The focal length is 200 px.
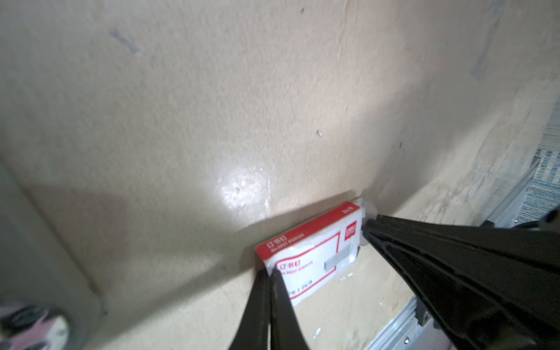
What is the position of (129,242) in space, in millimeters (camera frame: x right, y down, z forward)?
(-50, 25, 71)

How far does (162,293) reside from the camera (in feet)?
0.272

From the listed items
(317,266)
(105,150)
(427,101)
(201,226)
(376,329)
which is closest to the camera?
(105,150)

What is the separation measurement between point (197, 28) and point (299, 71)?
0.041 meters

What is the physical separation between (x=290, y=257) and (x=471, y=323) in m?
0.101

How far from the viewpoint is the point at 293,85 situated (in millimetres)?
83

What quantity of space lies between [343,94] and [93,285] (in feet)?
0.417

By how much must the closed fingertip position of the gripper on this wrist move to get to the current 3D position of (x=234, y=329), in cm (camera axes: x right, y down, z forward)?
(-1.9, 3.4, 1.7)

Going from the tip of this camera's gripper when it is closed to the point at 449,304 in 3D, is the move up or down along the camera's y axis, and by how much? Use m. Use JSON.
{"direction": "down", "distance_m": 0.023}

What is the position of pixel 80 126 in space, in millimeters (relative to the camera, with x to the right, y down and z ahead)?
(-53, -11, 55)

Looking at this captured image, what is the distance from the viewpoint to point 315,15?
0.079 m

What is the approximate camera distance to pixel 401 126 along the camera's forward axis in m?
0.130

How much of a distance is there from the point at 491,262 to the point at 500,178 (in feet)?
1.034

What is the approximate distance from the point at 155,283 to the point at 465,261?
5.53 inches

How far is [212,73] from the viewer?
67mm

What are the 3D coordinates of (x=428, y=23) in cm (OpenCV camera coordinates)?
(9.2, -7.8, 11.2)

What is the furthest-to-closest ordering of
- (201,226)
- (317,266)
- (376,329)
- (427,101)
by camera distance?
(376,329) → (427,101) → (317,266) → (201,226)

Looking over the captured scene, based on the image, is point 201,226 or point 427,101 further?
point 427,101

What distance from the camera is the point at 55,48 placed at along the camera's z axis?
0.049 metres

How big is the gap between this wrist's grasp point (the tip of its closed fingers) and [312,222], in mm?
37

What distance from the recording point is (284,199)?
0.100m

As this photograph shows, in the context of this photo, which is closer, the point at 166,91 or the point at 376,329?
the point at 166,91

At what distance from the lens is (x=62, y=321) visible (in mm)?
60

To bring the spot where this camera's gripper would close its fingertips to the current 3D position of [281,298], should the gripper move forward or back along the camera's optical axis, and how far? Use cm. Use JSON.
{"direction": "back", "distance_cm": 2.2}

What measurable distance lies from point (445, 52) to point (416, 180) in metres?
0.088

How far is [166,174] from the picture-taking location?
0.070m
